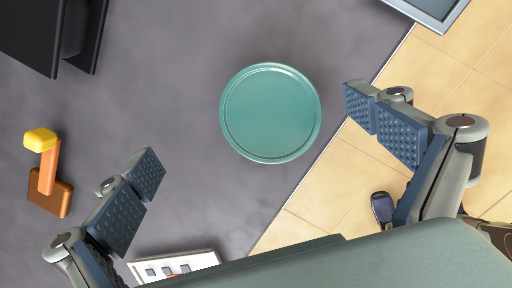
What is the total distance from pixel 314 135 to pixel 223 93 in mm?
88

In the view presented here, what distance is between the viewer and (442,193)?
73 mm

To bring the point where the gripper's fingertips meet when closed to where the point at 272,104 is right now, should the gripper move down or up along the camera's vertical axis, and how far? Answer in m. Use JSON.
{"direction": "up", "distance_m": 0.025}

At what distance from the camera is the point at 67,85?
27.7cm

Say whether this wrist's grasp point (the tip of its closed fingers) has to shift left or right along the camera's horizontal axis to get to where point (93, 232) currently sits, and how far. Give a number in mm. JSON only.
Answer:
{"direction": "left", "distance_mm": 68}

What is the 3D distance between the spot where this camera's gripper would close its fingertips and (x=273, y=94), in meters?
0.05

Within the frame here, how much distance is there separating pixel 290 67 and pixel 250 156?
0.09m

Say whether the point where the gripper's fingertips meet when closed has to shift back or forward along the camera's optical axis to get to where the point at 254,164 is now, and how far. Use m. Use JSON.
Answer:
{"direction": "forward", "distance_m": 0.098}

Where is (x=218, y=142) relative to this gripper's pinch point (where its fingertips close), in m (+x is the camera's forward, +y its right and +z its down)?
(0.097, -0.036, 0.008)

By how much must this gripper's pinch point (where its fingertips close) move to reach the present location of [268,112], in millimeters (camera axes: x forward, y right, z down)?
(41, 17, -18)

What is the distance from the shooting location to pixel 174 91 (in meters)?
0.26

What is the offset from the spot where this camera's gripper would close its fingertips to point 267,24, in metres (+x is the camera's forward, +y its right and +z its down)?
(0.045, 0.016, -0.098)

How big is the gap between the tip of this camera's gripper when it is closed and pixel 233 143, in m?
0.06

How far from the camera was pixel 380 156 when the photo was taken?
3.355 feet

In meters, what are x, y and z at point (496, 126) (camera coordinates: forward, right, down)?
(0.901, 0.903, -0.066)

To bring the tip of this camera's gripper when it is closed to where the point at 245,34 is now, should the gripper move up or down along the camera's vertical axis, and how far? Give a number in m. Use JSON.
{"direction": "up", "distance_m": 0.092}

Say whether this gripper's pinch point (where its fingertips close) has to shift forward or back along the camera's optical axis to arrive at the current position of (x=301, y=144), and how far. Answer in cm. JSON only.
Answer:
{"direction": "forward", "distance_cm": 4.6}

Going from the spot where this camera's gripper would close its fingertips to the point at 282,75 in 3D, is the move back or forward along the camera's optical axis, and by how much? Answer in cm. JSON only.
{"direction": "forward", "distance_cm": 2.7}

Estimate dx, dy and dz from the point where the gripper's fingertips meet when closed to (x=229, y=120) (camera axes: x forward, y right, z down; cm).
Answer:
(5.0, -1.9, -1.2)
